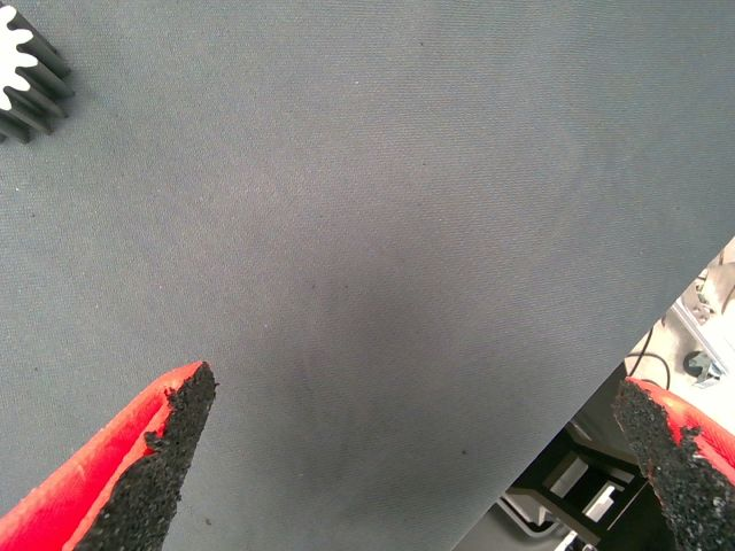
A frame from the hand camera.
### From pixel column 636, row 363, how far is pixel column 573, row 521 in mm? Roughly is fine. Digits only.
735

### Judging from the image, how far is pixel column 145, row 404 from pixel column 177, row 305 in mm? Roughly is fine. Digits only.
97

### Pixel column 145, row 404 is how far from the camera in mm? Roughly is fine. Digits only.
79

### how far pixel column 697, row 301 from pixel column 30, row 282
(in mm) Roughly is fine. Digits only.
1364

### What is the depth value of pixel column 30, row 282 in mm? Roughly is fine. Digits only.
159

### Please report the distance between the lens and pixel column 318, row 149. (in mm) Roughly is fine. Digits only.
180

